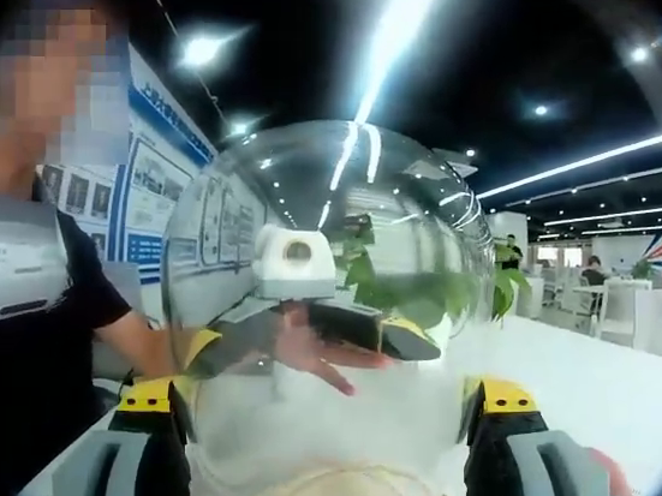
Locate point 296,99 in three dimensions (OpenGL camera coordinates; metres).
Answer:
(-0.406, 1.763, -2.629)

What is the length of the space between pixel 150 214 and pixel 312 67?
2.081m

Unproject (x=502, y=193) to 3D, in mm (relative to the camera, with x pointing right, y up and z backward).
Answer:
(3283, 1077, -4024)

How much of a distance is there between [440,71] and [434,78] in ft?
0.430

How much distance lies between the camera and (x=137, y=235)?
5.407 ft

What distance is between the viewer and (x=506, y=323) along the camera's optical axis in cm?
80.2

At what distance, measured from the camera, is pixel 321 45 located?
179.3 centimetres

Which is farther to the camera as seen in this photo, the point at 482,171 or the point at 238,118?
the point at 482,171

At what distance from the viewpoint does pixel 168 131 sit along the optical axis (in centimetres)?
194.7

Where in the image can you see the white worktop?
(608, 383)

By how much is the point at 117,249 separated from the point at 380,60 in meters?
2.595

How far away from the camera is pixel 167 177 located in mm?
2076

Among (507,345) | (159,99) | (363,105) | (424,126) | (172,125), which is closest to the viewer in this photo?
(507,345)

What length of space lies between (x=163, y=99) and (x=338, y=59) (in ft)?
5.551

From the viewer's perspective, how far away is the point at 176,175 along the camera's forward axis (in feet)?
7.388

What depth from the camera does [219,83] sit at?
2.245 m

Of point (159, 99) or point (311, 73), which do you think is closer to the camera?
point (159, 99)

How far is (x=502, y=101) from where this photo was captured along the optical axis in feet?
6.562
